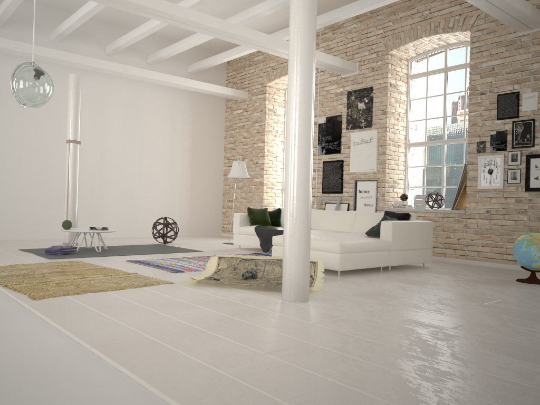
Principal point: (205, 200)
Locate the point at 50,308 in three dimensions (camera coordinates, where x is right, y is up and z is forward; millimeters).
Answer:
(-1183, -829, 3604)

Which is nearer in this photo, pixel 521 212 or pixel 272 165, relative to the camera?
pixel 521 212

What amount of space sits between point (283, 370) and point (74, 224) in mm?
6734

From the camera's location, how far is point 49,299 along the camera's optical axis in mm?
3923

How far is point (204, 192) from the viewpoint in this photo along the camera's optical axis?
478 inches

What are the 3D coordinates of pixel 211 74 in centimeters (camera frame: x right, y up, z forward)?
(17, 326, 1223)

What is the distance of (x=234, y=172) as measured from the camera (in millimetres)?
9240

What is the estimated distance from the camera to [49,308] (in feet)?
11.8

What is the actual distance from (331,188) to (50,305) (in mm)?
7102

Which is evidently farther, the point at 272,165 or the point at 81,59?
the point at 272,165

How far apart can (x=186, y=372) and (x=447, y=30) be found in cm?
779

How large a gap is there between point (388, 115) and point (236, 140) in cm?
427

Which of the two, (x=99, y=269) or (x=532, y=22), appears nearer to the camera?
(x=99, y=269)

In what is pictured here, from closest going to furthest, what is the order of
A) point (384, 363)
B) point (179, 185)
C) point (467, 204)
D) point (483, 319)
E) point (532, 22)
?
1. point (384, 363)
2. point (483, 319)
3. point (532, 22)
4. point (467, 204)
5. point (179, 185)

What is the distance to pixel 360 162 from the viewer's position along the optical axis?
9.08 meters

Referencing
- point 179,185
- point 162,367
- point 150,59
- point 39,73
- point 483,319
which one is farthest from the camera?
point 179,185

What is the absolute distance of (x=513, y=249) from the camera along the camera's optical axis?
5728 mm

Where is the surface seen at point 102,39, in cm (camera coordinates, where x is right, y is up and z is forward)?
(-227, 356, 1041)

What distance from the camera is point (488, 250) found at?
23.7ft

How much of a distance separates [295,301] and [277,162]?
25.3 ft

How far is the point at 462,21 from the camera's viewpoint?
763cm

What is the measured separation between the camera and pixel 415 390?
2.18m

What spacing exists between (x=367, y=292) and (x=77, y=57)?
7.11 meters
